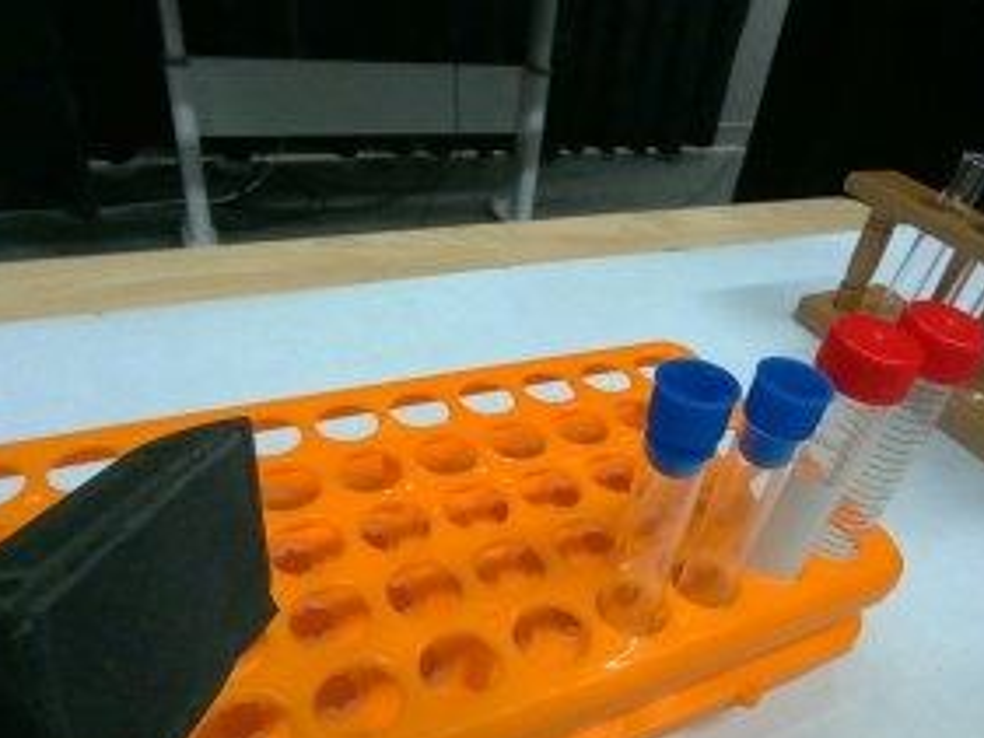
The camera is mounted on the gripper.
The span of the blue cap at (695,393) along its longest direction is 2.3 cm.
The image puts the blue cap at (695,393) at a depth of 14.7 cm.
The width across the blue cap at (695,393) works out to 1.4 cm.
